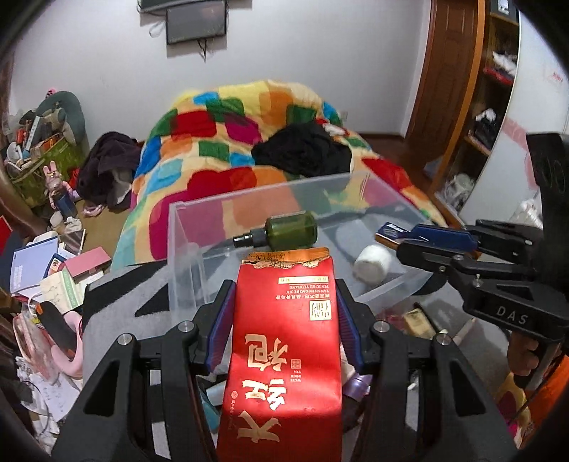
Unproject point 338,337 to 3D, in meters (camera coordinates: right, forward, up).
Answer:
(0.024, 0.089, -0.049)

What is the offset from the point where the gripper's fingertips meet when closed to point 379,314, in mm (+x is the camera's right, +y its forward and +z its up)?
(97, 67, -52)

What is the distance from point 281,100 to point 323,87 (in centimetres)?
111.3

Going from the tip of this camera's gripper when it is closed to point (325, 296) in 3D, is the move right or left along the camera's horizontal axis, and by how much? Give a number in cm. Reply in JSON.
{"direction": "right", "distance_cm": 2.0}

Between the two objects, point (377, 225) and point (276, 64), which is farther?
point (276, 64)

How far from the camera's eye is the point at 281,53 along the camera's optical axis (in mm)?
1229

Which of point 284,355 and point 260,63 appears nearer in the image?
point 284,355

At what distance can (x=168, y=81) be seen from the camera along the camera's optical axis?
1104 mm

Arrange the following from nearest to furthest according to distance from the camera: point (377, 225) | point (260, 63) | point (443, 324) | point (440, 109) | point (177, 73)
point (443, 324) < point (377, 225) < point (177, 73) < point (260, 63) < point (440, 109)

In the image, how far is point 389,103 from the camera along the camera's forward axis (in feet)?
5.933

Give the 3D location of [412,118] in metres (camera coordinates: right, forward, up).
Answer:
(1.386, 1.854, 1.211)

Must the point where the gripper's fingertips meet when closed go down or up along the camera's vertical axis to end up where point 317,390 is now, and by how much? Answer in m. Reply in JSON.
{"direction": "down", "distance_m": 0.032}

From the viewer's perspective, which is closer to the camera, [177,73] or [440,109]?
[177,73]

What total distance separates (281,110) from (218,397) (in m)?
0.860

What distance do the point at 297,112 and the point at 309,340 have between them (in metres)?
0.860

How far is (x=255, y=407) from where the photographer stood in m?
0.066

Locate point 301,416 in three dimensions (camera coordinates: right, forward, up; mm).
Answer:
(6, 63, -74)

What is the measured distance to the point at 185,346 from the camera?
0.207ft

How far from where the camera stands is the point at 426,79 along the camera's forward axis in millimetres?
1447

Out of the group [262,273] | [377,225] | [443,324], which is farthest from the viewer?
[377,225]

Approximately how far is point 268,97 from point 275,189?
665 mm

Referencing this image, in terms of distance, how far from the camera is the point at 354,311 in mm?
85

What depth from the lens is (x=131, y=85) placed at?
0.982 m

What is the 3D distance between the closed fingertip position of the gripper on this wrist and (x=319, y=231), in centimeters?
17.3

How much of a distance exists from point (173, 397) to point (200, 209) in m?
0.201

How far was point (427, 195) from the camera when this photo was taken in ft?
4.454

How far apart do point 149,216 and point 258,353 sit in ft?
1.315
